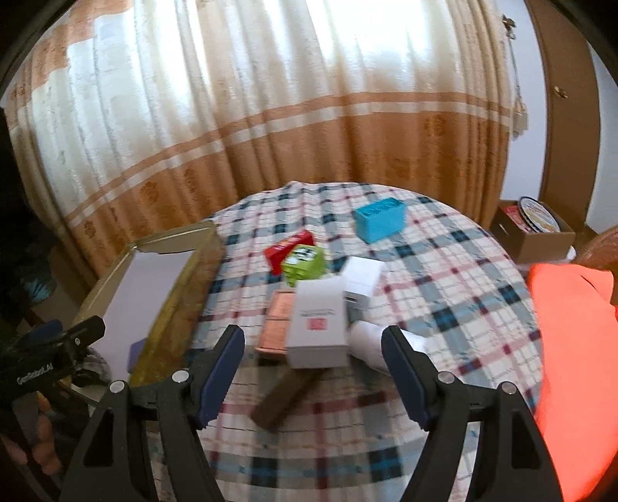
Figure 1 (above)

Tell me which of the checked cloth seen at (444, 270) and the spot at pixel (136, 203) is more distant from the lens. the spot at pixel (136, 203)
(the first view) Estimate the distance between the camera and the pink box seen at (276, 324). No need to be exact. around 0.21 m
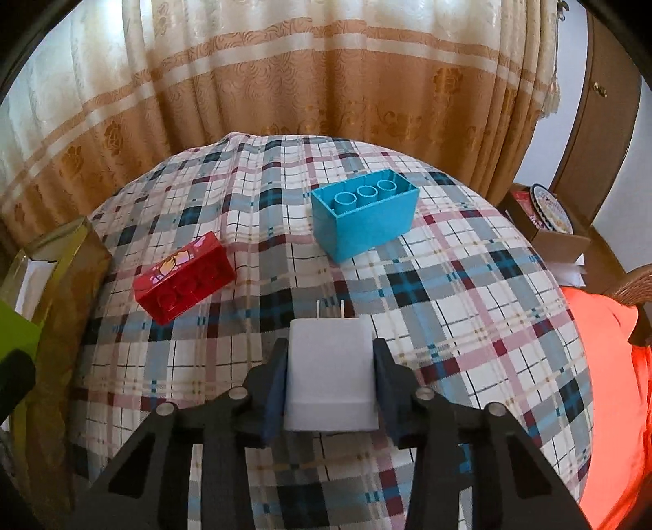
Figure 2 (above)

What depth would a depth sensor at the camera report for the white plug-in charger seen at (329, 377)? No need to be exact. around 0.10 m
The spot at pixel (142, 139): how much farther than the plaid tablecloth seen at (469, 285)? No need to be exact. around 0.24 m
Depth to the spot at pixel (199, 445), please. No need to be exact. around 0.09 m
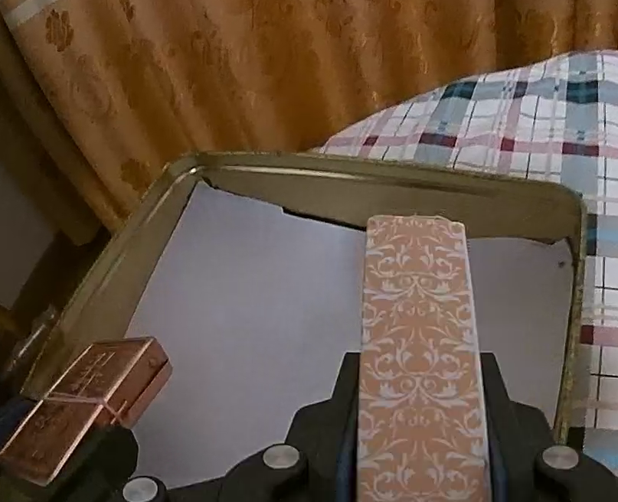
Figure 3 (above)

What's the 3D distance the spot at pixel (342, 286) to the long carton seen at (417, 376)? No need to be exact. around 0.12 m
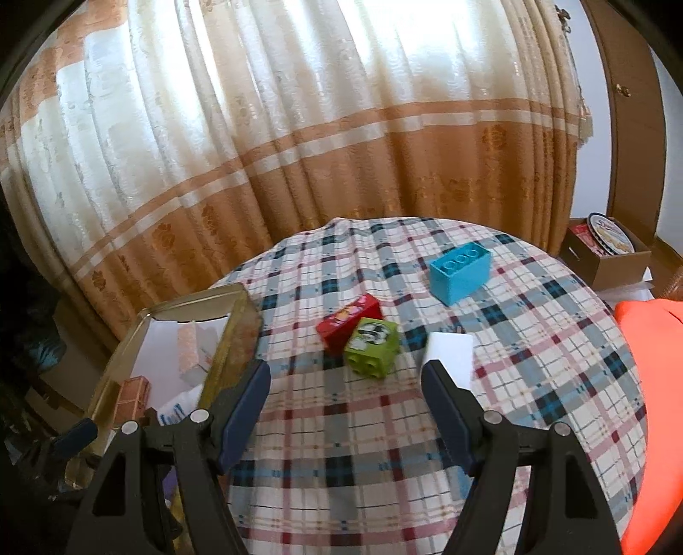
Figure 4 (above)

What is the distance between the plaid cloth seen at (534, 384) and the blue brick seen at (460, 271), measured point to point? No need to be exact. around 0.12 m
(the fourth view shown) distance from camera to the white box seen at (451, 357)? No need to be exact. around 0.18 m
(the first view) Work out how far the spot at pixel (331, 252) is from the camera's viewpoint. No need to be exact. around 0.30 m
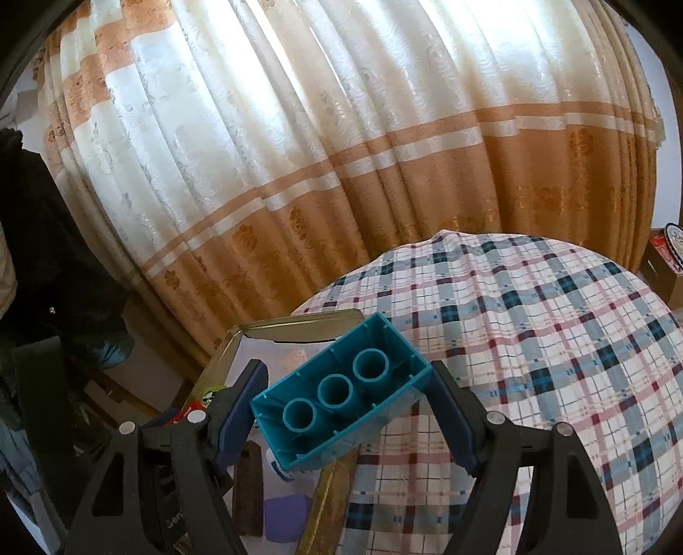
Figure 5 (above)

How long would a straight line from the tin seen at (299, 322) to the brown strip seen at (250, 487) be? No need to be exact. around 0.20 m
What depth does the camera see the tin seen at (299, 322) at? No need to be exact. around 0.31 m
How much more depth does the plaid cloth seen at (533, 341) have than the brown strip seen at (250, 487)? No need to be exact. around 0.03 m
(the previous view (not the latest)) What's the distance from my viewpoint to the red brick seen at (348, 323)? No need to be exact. around 0.23 m
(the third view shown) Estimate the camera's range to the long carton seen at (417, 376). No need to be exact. around 0.09 m
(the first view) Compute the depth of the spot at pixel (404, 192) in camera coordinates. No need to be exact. around 0.37 m
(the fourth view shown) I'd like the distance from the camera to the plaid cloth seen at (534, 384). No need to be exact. around 0.16 m
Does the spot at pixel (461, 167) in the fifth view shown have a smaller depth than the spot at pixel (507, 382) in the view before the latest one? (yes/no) no
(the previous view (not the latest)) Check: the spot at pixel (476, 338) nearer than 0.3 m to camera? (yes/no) yes
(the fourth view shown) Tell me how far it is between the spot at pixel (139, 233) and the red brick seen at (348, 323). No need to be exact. around 0.67 m
